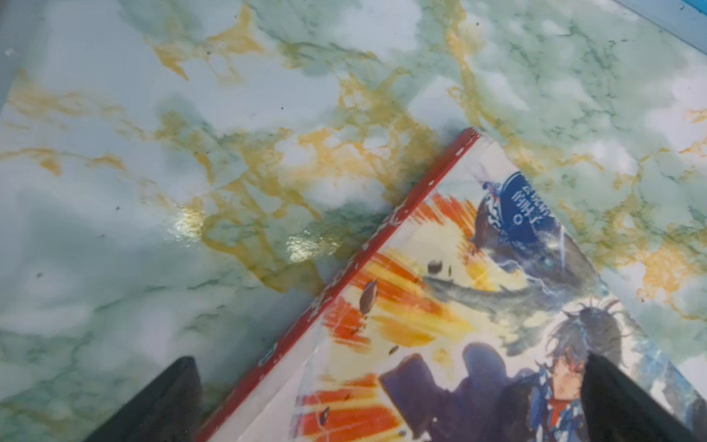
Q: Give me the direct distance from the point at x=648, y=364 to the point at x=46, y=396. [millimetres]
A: 209 millimetres
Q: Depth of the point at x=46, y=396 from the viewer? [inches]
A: 5.1 inches
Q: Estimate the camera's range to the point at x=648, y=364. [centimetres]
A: 15.9 centimetres
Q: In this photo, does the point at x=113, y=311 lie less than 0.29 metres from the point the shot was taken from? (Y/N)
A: Y
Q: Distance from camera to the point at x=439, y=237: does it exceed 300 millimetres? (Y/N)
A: N
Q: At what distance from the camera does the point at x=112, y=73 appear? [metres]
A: 0.123 metres
